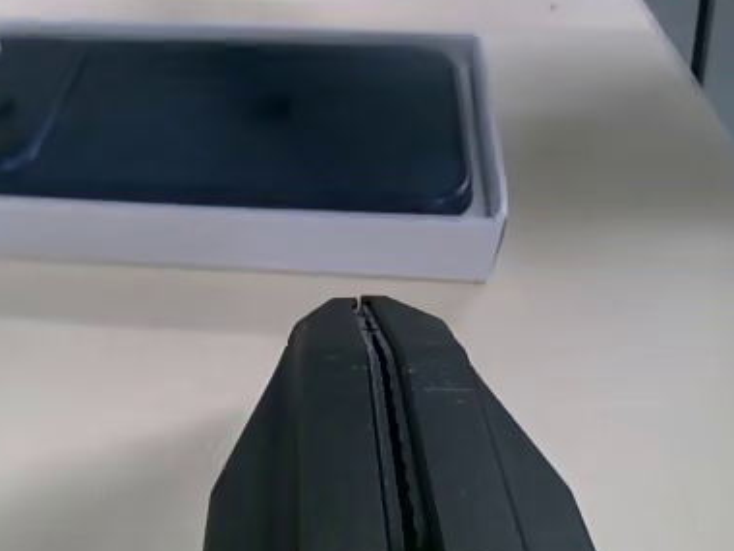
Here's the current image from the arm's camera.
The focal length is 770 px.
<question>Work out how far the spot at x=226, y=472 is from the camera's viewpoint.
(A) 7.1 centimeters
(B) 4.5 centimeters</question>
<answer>A</answer>
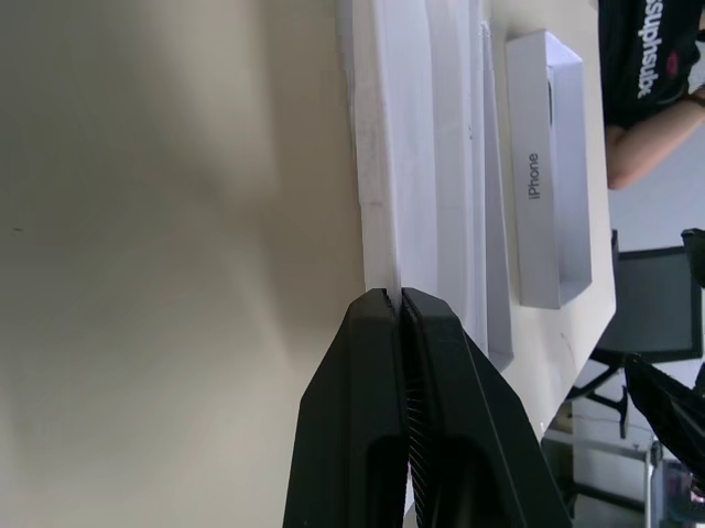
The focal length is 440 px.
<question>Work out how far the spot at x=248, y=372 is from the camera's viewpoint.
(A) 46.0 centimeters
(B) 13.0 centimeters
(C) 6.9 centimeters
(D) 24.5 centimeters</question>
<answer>B</answer>
